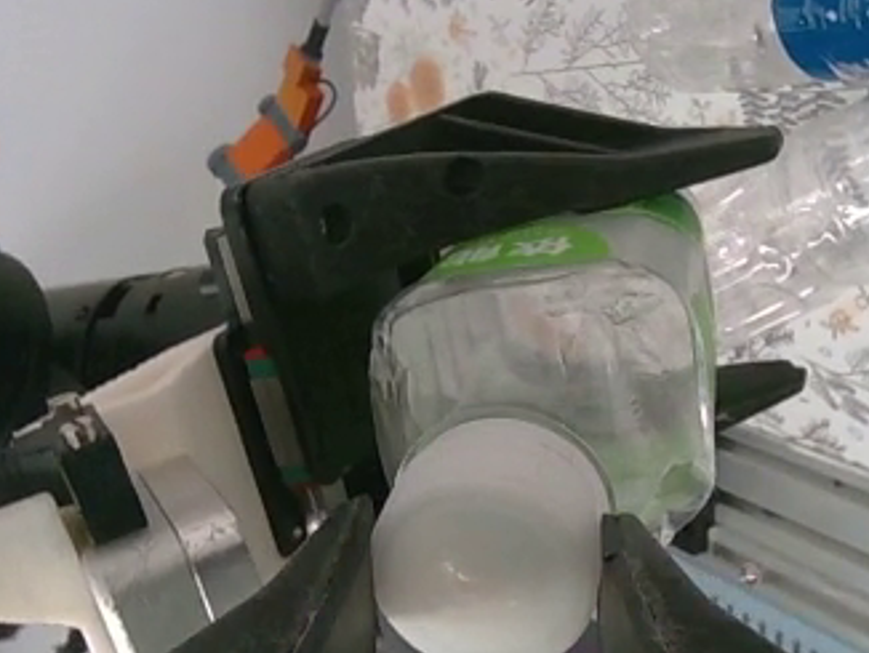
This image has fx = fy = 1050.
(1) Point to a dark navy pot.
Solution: Not in the image
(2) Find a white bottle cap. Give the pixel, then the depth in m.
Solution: column 481, row 550, 0.138 m
